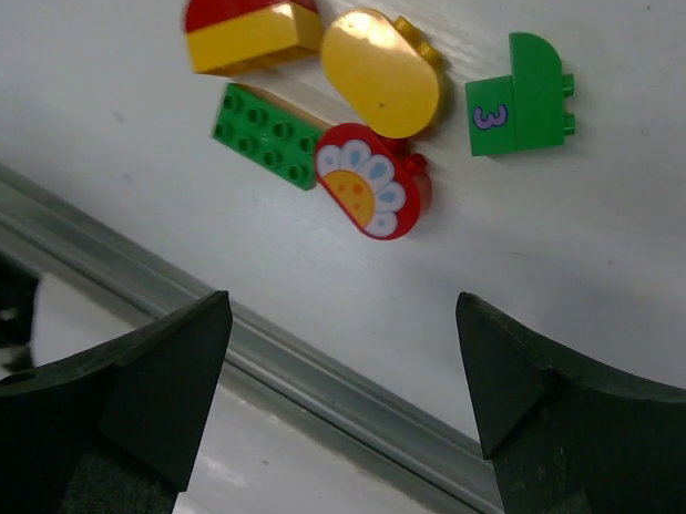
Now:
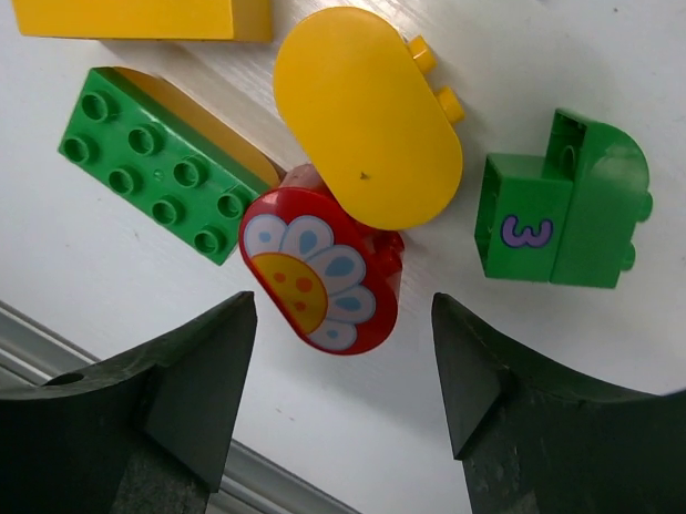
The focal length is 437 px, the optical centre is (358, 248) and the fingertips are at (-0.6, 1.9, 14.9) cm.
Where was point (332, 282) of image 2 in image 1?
[374, 183]
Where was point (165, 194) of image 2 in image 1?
[269, 147]
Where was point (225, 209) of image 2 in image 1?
[304, 148]
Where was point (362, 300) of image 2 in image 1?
[396, 193]
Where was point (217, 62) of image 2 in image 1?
[296, 72]
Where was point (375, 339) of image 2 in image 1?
[409, 222]
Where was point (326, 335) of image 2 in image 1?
[377, 225]
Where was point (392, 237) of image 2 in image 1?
[416, 157]
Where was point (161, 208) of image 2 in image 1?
[267, 156]
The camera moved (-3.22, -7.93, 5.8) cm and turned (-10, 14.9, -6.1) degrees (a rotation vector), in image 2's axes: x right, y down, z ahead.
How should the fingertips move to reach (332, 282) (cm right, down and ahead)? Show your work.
In image 1: (374, 183)
Lens distortion: small
With the camera's turn undone = (374, 183) rotated by (10, -14.9, 6.1) degrees = (268, 95)
Shift in y = 95 - 282 = -187 px
Pixels from centre = 95 - 248 = -153 px
Depth = (focal length × move down - pixels from centre × move ahead) / shift = (437 × (-7.93) - (-153) × 5.8) / (-187) = (-3465.41 - (-887.4)) / (-187) = -2578.01 / (-187) = 13.8 cm
Right of the camera = (x - centre x) × depth / focal length = (332 - 358) × 13.8 / 437 = -0.8 cm
Down from the camera = (y - centre y) × depth / focal length = (282 - 248) × 13.8 / 437 = 1.1 cm
Offset = (right, down, depth) - fingertips = (-0.8, 1.1, 13.8) - (-0.6, 1.9, 14.9) = (-0.2, -0.8, -1.1) cm
Between the fingers? maybe
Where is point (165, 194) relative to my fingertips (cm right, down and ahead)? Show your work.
In image 1: (269, 147)
Lens distortion: small
With the camera's turn undone = (269, 147) rotated by (10, -14.9, 6.1) degrees = (149, 31)
Shift in y = 31 - 194 = -163 px
Pixels from centre = 31 - 248 = -217 px
Depth = (focal length × move down - pixels from centre × move ahead) / shift = (437 × (-7.93) - (-217) × 5.8) / (-163) = (-3465.41 - (-1258.6)) / (-163) = -2206.81 / (-163) = 13.5 cm
Right of the camera = (x - centre x) × depth / focal length = (165 - 358) × 13.5 / 437 = -6.0 cm
Down from the camera = (y - centre y) × depth / focal length = (194 - 248) × 13.5 / 437 = -1.7 cm
Offset = (right, down, depth) - fingertips = (-6.0, -1.7, 13.5) - (-0.6, 1.9, 14.9) = (-5.4, -3.6, -1.4) cm
Between the fingers? no
